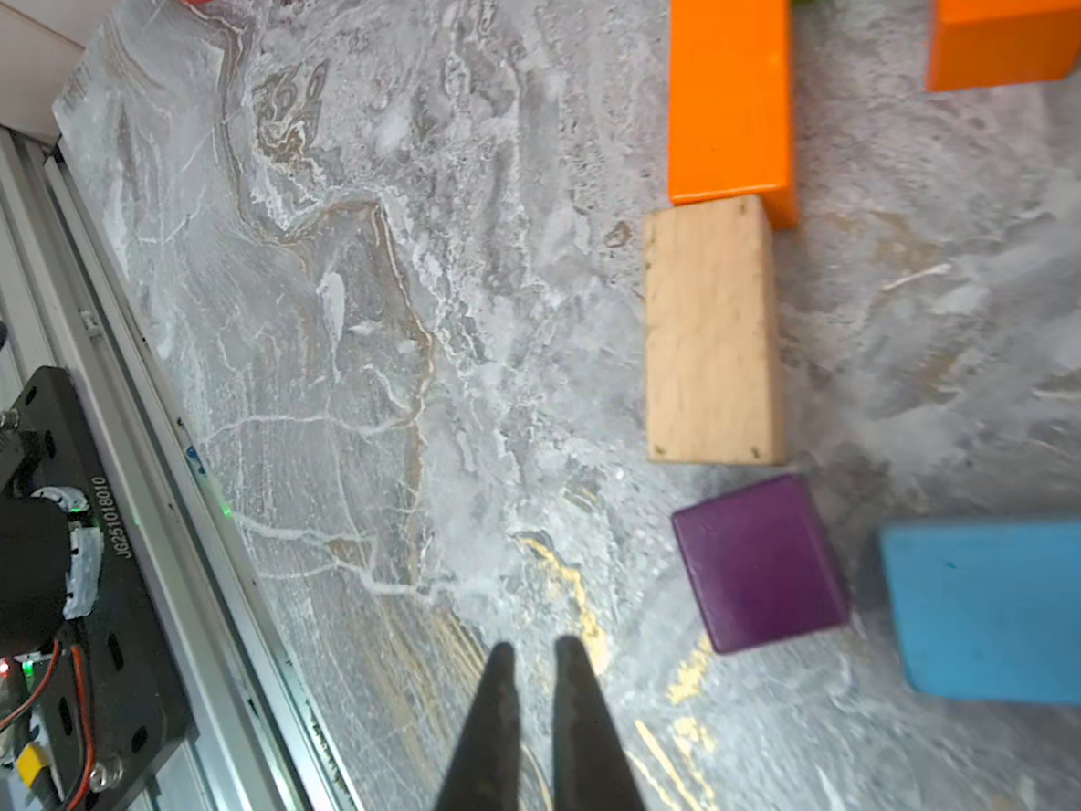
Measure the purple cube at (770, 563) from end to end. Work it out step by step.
Real size ~ 3.0 cm
Edge pixels: (693, 589), (829, 544)
Size in pixels = sqrt((829 - 693)**2 + (589 - 544)**2) = 143 px
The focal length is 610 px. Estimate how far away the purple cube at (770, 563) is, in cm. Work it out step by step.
Distance = focal length * real size / size in pixels = 610 * 3.0 / 143 = 12.8 cm
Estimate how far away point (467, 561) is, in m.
0.193
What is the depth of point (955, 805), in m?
0.130
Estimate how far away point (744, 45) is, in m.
0.150
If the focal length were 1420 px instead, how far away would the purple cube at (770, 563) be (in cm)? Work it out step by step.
Distance = focal length * real size / size in pixels = 1420 * 3.0 / 143 = 29.8 cm
